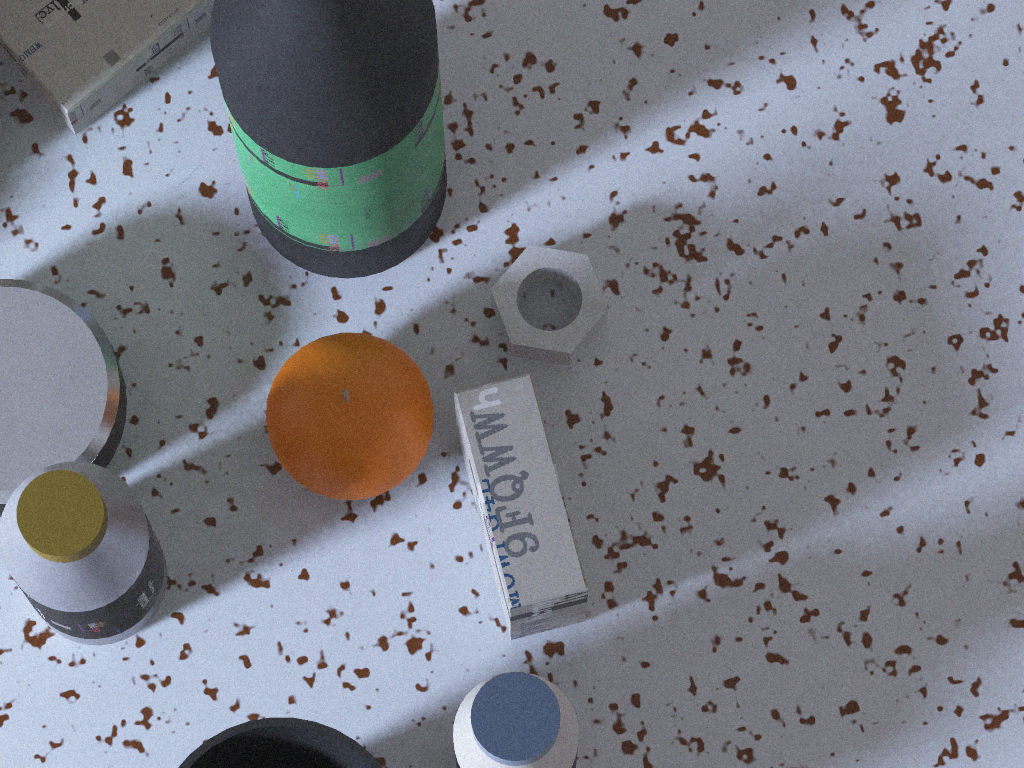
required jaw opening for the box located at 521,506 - 0.03 metres.
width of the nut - 0.04 metres.
